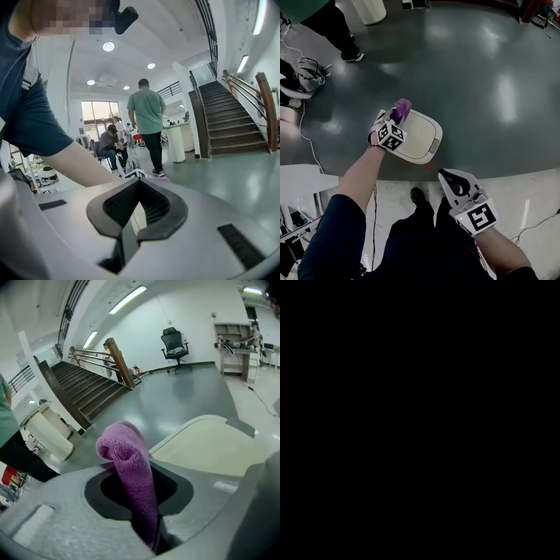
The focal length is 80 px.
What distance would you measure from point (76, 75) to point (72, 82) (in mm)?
712

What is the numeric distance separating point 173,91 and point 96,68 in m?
5.200

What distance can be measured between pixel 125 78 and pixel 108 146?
19.606ft

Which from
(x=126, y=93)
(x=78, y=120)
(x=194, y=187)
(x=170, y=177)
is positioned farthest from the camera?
(x=126, y=93)

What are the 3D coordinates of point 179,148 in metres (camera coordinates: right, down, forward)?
(0.761, 0.165, 1.490)

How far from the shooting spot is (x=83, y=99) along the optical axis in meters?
5.347

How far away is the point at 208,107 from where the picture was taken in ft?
7.220

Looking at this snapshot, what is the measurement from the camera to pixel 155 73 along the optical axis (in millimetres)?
5196

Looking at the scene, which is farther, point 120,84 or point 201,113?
point 120,84

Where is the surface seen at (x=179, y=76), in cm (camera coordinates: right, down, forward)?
(78.8, -127.0, 129.7)

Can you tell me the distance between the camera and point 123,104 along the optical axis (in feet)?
24.882

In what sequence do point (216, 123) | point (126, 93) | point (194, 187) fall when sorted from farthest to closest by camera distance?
point (126, 93) → point (216, 123) → point (194, 187)

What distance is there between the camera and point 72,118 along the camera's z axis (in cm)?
471.0

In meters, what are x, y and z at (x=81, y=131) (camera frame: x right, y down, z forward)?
(-4.110, -0.620, 5.131)

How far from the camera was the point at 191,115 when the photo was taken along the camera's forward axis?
1.351 metres

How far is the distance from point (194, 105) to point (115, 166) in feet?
6.345

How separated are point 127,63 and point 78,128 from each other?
17.758 feet

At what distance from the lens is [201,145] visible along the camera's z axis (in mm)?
1342

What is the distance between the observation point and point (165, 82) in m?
5.142

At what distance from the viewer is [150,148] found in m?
1.338

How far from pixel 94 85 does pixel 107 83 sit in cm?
99.3

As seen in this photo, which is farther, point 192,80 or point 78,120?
point 78,120

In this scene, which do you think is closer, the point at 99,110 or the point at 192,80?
the point at 192,80
